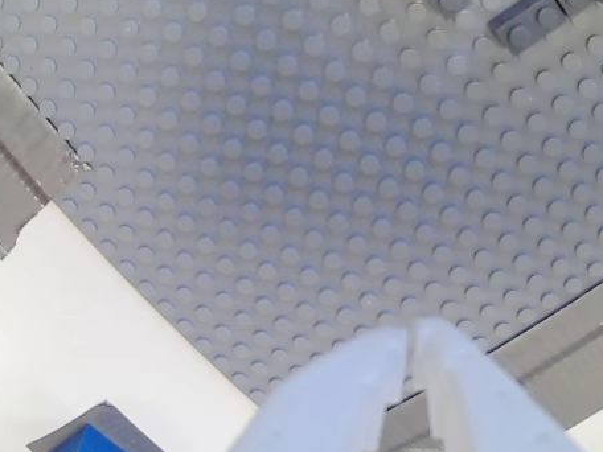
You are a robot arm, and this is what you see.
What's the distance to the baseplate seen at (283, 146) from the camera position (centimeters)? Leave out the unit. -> 18.3
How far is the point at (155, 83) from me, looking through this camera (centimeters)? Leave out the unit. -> 17.7
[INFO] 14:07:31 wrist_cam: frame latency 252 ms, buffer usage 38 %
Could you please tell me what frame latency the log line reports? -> The log line reports a frame latency of 252 ms.
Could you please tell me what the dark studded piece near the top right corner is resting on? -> The grey studded plate
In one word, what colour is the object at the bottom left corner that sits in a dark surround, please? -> Blue
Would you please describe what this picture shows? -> A close view of a grey studded baseplate with strips of silvery-grey tape at its edges on a white surface, with a dark studded piece at the top right, a blue object at the bottom left and blurry pale gripper fingers at the bottom.
